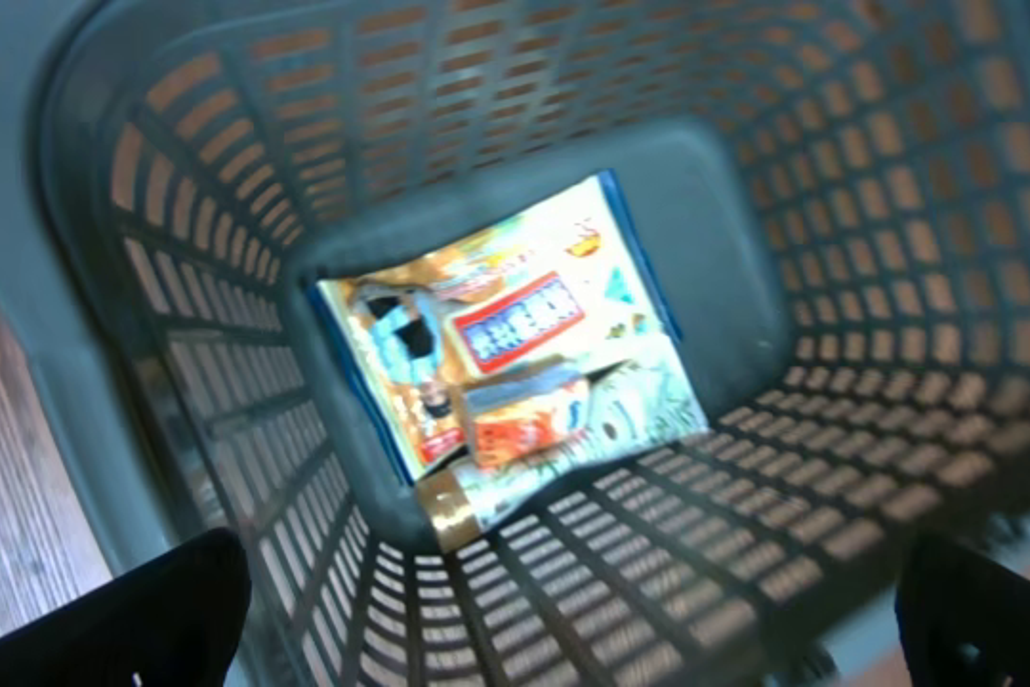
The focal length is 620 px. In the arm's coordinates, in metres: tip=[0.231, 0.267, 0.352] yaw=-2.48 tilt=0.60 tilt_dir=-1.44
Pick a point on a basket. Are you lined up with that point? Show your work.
Basket: pixel (870, 153)
Where the gripper would land if lowered straight down: (395, 421)
Gap right in the image ≈ 0.279 m
Gap up in the image ≈ 0.172 m
Image right, in the arm's axes = (cos(yaw), sin(yaw)) = (cos(-2.48), sin(-2.48)) = (-0.789, -0.614)
Image up, in the arm's axes = (-sin(yaw), cos(yaw)) = (0.614, -0.789)
Move = gap right × image right + gap up × image up = 0.279 × (-0.789, -0.614) + 0.172 × (0.614, -0.789) = (-0.115, -0.307) m
New position = tip + move = (0.231, 0.267) + (-0.115, -0.307) = (0.116, -0.040) m
Distance to move = √((-0.115)² + (-0.307)²) = 0.328 m
Lined up (within 0.02 m)? 0.328 ≥ 0.02, so no
